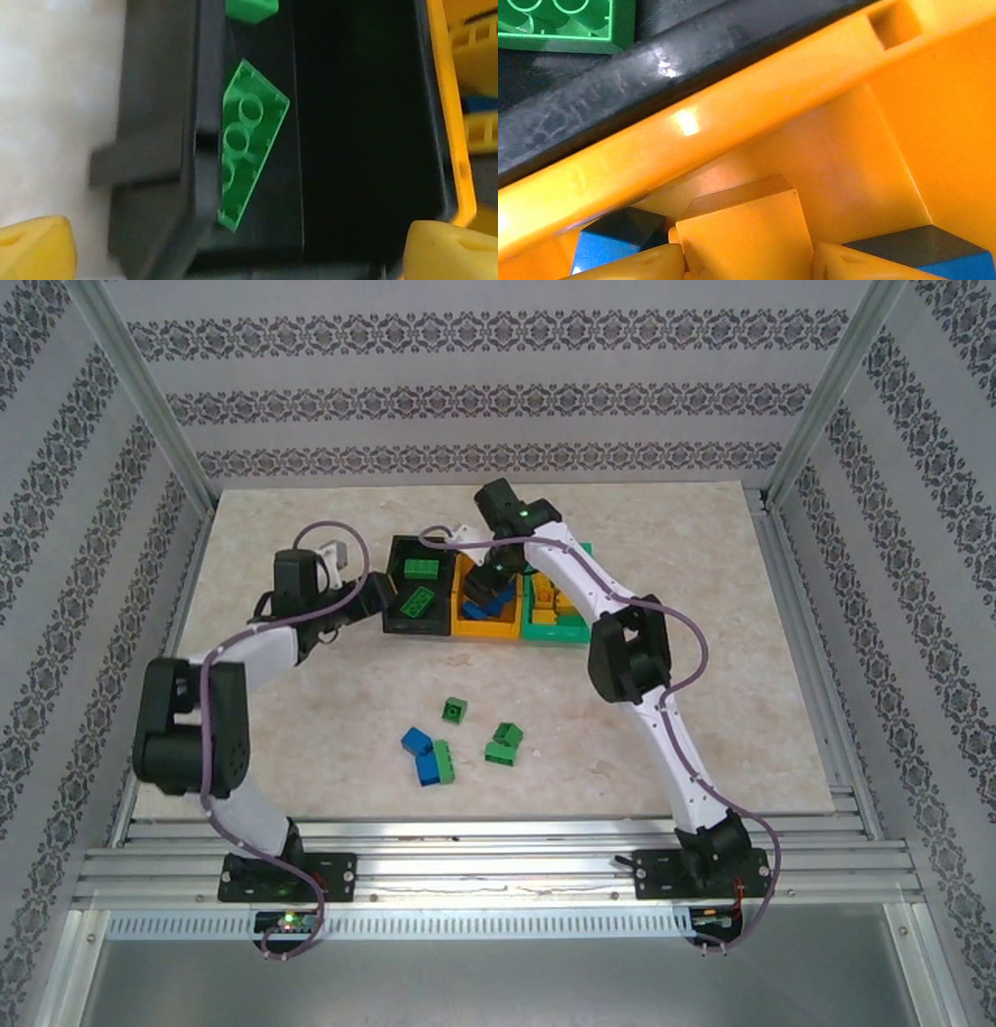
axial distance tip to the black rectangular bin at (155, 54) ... 8.6 cm
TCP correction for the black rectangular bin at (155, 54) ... 3.1 cm left, 0.3 cm up
